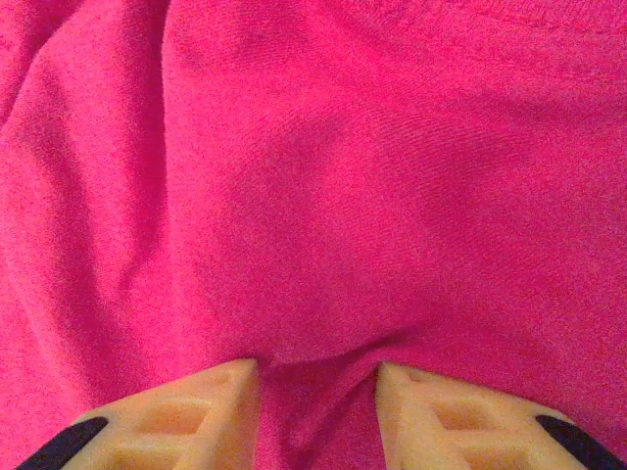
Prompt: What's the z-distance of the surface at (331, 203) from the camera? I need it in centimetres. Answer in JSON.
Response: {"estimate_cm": 7}

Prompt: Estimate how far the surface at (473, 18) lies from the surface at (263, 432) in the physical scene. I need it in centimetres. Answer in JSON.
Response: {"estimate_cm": 10}

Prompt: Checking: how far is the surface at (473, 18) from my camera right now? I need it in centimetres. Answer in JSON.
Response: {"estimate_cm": 7}

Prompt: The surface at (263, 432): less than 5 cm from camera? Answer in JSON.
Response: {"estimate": false}

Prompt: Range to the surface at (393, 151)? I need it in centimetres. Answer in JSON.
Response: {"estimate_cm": 7}

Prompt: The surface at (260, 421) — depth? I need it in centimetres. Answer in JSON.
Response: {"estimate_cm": 9}

